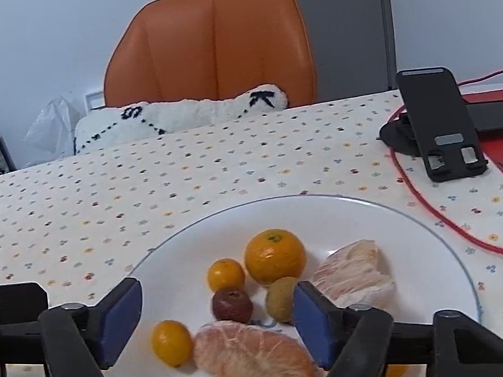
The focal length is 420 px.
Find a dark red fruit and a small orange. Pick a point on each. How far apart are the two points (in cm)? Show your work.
Dark red fruit: pixel (232, 303), depth ≈ 23.8 cm
Small orange: pixel (275, 254), depth ≈ 25.1 cm
Difference in the image plane ≈ 3.9 cm
Depth difference = 25.1 - 23.8 = 1.3 cm
Distance = √(difference in the image plane² + depth difference²) = √(3.9² + 1.3²) = 4.1 cm
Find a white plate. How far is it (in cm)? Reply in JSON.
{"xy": [432, 281], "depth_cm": 20.9}
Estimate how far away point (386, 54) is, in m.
1.668
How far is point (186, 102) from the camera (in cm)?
80.2
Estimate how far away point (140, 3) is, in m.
1.570
